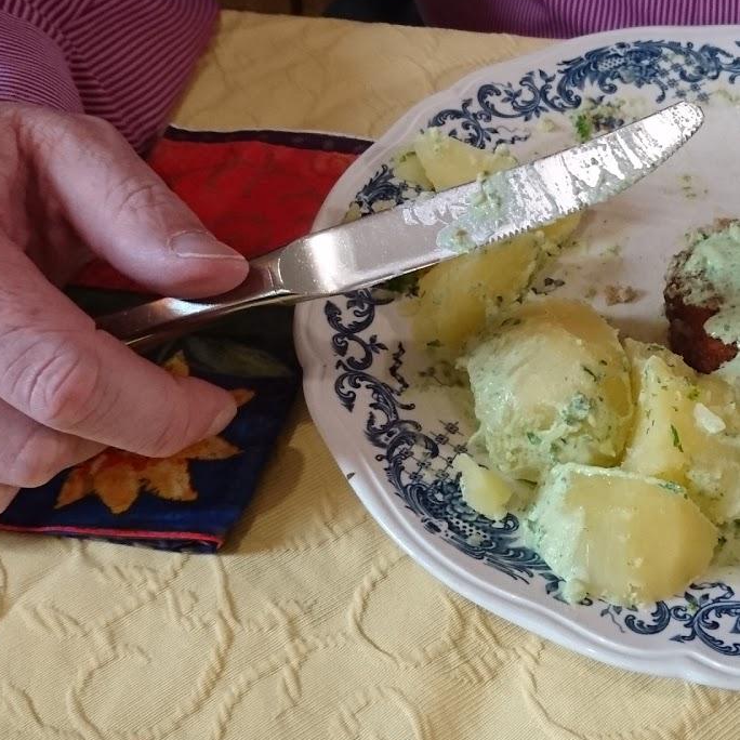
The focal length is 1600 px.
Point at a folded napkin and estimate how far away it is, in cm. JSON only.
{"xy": [223, 353], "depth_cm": 48.3}
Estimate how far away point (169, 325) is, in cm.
45.7
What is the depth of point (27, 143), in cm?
46.1
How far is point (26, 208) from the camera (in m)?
0.468
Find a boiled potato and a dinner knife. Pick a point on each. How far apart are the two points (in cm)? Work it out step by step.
Boiled potato: at (479, 271), depth ≈ 47.5 cm
Dinner knife: at (428, 226), depth ≈ 45.2 cm
Gap across the image ≈ 2.1 cm
Depth gap = 47.5 − 45.2 = 2.3 cm
Total distance = √(gap across the image² + depth gap²) = √(2.1² + 2.3²) = 3.1 cm
